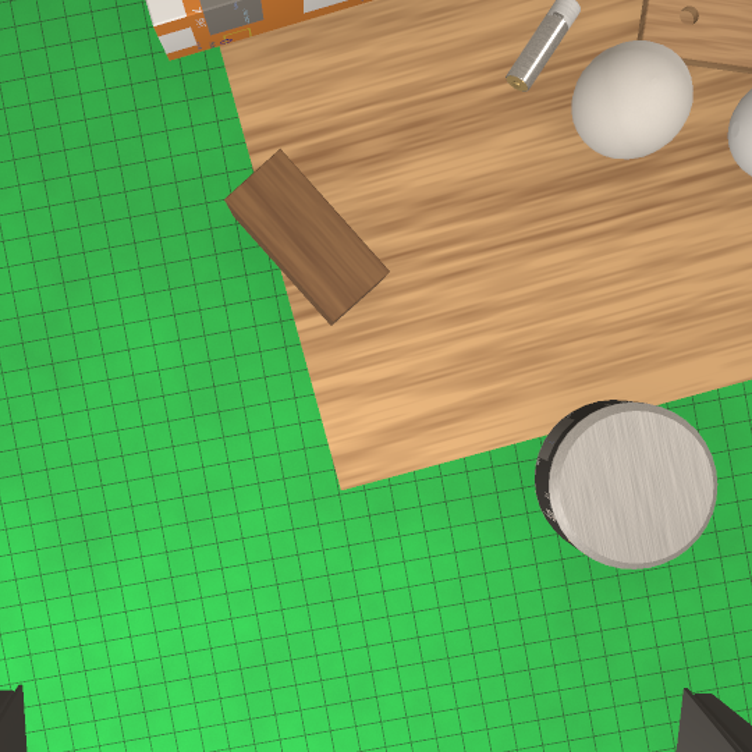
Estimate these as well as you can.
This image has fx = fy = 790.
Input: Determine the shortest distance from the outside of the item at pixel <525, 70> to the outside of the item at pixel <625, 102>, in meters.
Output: 0.02
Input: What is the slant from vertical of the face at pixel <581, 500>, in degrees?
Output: 90
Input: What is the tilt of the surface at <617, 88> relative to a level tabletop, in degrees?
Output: 35
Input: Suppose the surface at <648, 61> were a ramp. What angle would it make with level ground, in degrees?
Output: 22
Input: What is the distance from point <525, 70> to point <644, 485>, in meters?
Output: 0.22
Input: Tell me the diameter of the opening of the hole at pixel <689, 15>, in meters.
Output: 0.01
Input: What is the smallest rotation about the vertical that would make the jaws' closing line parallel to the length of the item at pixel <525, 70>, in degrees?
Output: 57
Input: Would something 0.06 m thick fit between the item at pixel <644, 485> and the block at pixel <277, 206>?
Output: yes
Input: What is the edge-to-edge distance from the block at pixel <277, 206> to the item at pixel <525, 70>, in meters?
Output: 0.12
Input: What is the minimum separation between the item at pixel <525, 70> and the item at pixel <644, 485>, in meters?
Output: 0.17
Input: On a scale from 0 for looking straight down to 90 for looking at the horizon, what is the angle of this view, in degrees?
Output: 5
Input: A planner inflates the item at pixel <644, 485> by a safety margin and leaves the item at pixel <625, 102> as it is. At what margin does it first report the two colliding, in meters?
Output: 0.12
